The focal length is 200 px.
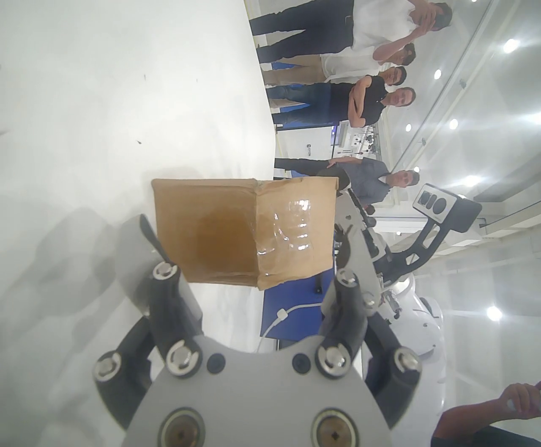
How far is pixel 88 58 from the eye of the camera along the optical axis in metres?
0.097

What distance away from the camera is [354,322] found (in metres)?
0.073

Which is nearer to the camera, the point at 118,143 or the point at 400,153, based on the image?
the point at 118,143

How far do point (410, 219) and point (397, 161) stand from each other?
5.623 ft

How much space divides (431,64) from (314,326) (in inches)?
223.78

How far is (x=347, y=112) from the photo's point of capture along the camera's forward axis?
2.008 m

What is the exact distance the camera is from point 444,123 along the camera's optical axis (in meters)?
4.254

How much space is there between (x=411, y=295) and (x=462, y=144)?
5.917 metres

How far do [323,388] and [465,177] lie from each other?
248.35 inches

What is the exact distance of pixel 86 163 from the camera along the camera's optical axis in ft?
0.332

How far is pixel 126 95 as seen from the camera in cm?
12.2

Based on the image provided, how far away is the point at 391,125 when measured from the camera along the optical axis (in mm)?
5361

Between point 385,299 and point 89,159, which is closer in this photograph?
point 89,159

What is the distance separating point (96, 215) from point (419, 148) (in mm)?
6650

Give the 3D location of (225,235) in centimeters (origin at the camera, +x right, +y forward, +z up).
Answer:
(-2.5, 13.5, -0.8)

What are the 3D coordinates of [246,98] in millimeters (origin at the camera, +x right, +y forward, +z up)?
(-30, 355, 222)

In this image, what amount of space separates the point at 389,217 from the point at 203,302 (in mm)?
6635

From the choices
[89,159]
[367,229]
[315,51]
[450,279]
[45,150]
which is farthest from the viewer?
[450,279]

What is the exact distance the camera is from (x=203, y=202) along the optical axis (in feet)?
0.443

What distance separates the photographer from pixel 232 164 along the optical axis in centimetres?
30.0

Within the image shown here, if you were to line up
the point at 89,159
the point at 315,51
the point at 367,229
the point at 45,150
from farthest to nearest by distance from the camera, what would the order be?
the point at 315,51 > the point at 367,229 > the point at 89,159 > the point at 45,150

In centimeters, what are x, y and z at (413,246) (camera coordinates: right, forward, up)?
(19.5, 25.4, -3.0)

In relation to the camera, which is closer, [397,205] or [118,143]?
[118,143]
